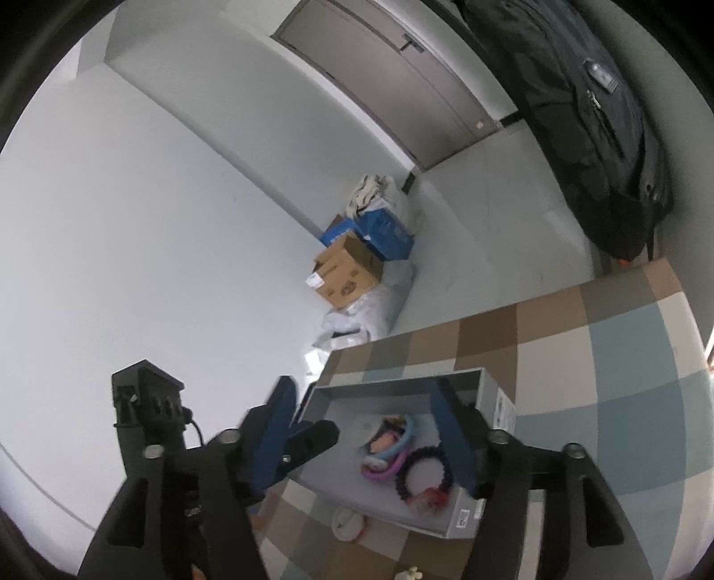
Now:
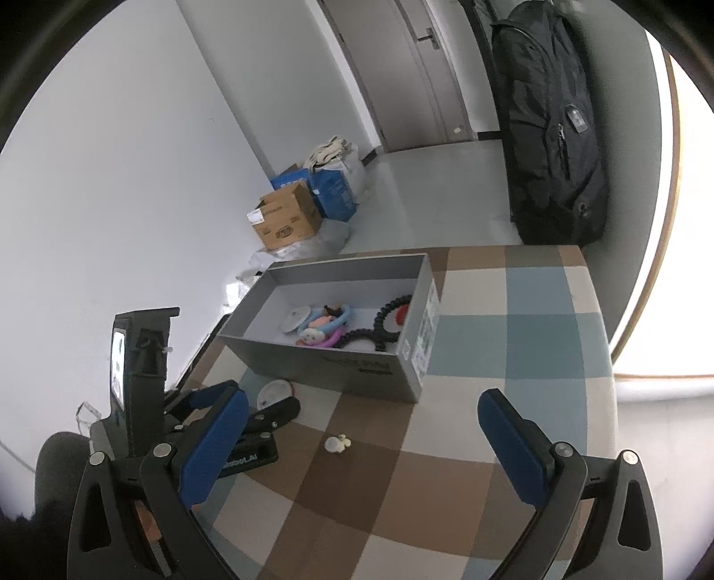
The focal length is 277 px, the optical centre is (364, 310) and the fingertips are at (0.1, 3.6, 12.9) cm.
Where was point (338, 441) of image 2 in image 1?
[408, 576]
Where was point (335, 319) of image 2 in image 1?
[399, 438]
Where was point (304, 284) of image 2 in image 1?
[359, 398]
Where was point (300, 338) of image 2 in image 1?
[365, 463]
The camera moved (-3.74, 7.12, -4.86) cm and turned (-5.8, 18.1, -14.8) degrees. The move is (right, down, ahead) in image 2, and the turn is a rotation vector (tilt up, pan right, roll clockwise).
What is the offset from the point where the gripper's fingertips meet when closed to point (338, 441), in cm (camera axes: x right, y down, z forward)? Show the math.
Same point in image 1: (408, 576)
Lens distortion: too large to triangulate
Depth ≈ 18.1 cm
Right of the camera ≈ -1.9 cm
Down from the camera ≈ 9.3 cm
Offset = (right, down, depth) - fingertips = (-1.9, 9.3, 18.1) - (0.1, 3.6, 12.9) = (-2.0, 5.7, 5.2) cm
If I closed now, would that point be between the fingertips? no
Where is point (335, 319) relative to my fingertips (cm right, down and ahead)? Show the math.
Same point in image 1: (399, 438)
Lens distortion: too large to triangulate
Depth ≈ 25.6 cm
Right of the camera = (x - centre x) * depth / focal length = (335 - 364) * 25.6 / 277 = -2.7 cm
Down from the camera = (y - centre y) * depth / focal length = (319 - 310) * 25.6 / 277 = 0.8 cm
Offset = (right, down, depth) - fingertips = (-2.7, 0.8, 25.6) - (0.1, 3.6, 12.9) = (-2.8, -2.8, 12.7) cm
If I closed now, would that point be between the fingertips? no
